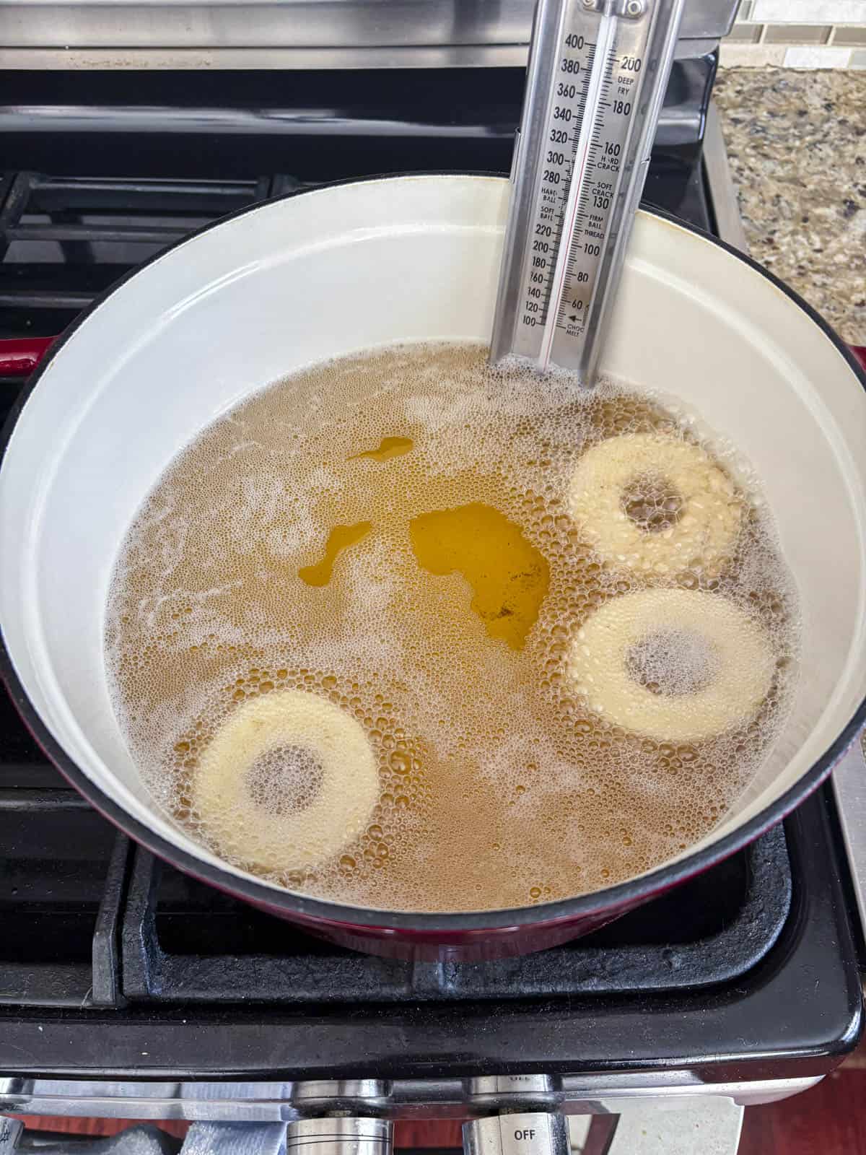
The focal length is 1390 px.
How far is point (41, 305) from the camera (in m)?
0.80
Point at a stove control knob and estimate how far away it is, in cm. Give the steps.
Location: (340, 1096)
Opposite edges: (292, 1097), (388, 1095)
Size in pixels = √((388 - 292)² + (1097 - 1095)²) = 96 px
Real size ≈ 4.2 cm
Distance = focal length × real size / size in pixels = 1390 × 4.2 / 96 = 60.8 cm
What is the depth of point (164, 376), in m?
0.76
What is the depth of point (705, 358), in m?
0.76
